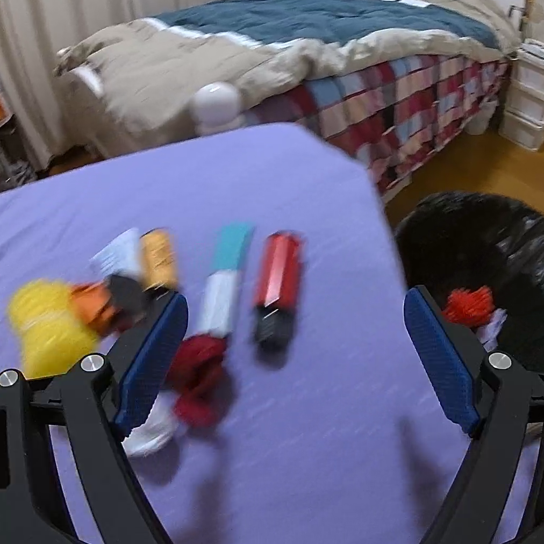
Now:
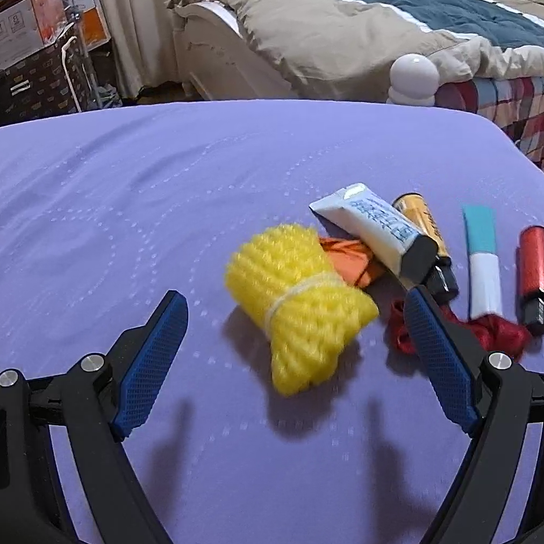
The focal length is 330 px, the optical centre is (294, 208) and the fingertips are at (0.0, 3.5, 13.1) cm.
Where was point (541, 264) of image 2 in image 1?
[273, 274]
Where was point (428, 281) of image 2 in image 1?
[151, 311]
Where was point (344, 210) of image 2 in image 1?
[98, 259]
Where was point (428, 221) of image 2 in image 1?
[157, 255]
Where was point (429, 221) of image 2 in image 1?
[158, 255]
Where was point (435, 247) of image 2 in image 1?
[135, 280]
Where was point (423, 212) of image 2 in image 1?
[152, 247]
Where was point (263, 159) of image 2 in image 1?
[71, 224]
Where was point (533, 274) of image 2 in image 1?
[264, 286]
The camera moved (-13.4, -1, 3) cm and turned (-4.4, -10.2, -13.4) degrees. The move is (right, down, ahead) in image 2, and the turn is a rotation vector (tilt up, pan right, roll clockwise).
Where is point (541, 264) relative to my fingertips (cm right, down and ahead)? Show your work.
Match in image 1: (273, 274)
Lens distortion: too large to triangulate
Depth by eye ~ 15.4 cm
Right of the camera ~ 14.7 cm
Down from the camera ~ 3.3 cm
From the fingertips = (right, down, depth) - fingertips = (14.7, 3.3, 15.4) - (0.0, 3.5, 13.1) = (14.7, -0.2, 2.3) cm
Between the fingers? no
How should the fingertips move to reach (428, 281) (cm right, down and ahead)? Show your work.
Match in image 1: (151, 311)
Lens distortion: too large to triangulate
Depth by eye ~ 16.1 cm
Right of the camera ~ 7.1 cm
Down from the camera ~ 3.9 cm
From the fingertips = (right, down, depth) - fingertips = (7.1, 3.9, 16.1) - (0.0, 3.5, 13.1) = (7.1, 0.4, 3.0) cm
Between the fingers? no
